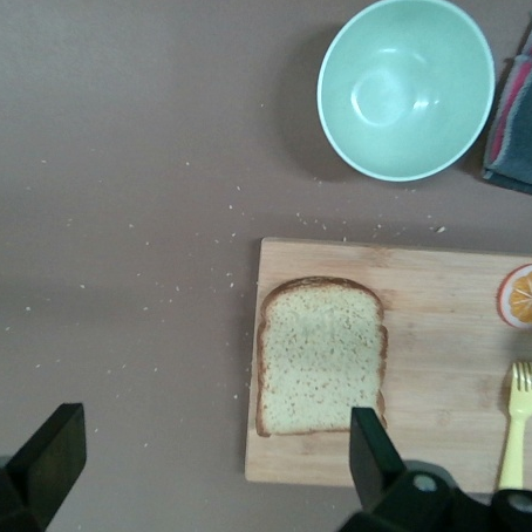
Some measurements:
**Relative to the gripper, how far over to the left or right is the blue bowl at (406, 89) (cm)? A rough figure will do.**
13 centimetres right.

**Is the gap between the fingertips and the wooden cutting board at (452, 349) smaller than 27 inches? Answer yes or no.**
yes

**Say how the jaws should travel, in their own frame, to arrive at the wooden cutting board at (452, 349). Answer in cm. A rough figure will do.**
Shift 19 centimetres right, 5 centimetres down and 23 centimetres forward.

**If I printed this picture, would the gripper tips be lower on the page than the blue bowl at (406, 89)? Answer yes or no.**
Yes.

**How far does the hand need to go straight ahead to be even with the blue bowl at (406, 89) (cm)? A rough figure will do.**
20 centimetres more.

